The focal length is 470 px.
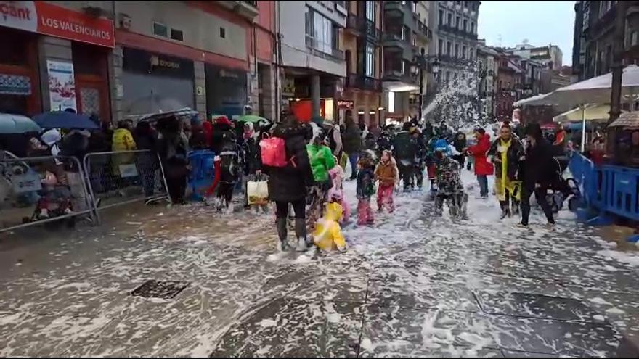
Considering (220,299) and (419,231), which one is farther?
(419,231)

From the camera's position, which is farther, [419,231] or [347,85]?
[347,85]

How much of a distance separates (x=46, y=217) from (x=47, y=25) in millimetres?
5332

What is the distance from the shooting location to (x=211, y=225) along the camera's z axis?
23.3 ft

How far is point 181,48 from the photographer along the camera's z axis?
396 cm

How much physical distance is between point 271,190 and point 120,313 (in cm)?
227

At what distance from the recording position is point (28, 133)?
6910 mm

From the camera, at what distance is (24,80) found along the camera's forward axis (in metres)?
5.14

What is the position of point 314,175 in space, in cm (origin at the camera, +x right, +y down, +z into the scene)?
(-6, -6, 625)

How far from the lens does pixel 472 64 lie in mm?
42719

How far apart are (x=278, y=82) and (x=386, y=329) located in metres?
3.97

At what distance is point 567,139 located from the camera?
13656 millimetres

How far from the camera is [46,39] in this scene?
2596mm

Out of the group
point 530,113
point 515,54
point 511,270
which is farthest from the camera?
point 515,54

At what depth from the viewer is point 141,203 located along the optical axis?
884cm

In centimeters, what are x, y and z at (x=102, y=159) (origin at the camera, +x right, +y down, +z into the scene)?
(-359, -34, 776)

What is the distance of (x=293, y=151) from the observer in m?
5.39

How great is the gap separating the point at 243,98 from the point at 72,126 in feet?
11.3

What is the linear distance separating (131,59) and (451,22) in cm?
4479

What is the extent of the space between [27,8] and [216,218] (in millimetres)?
5931

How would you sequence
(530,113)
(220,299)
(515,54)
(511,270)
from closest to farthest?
(220,299) → (511,270) → (530,113) → (515,54)

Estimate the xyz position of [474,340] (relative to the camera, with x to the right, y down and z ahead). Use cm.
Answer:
(108, 113, 328)
